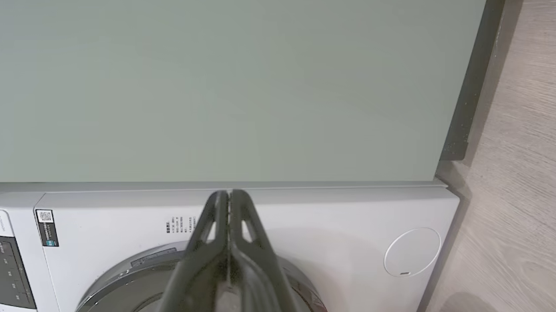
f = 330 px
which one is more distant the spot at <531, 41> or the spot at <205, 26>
The spot at <531, 41>

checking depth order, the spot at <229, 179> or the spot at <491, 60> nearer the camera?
The spot at <229, 179>

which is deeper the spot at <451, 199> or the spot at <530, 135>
The spot at <451, 199>

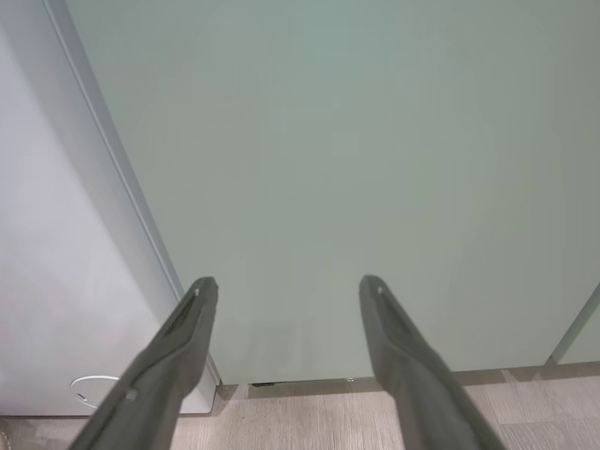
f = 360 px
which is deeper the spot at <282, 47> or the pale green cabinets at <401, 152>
The pale green cabinets at <401, 152>

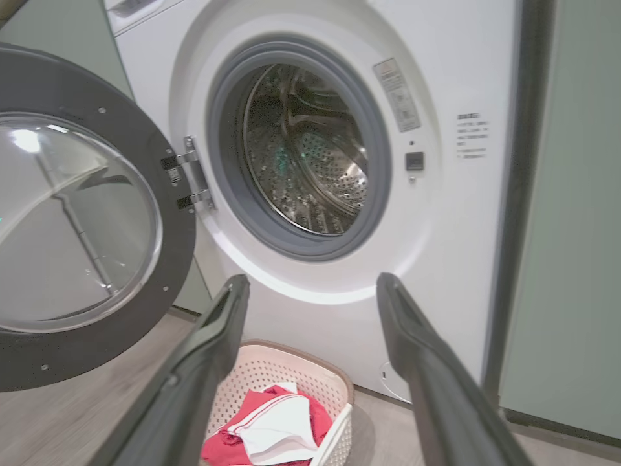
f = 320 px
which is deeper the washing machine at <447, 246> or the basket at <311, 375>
The basket

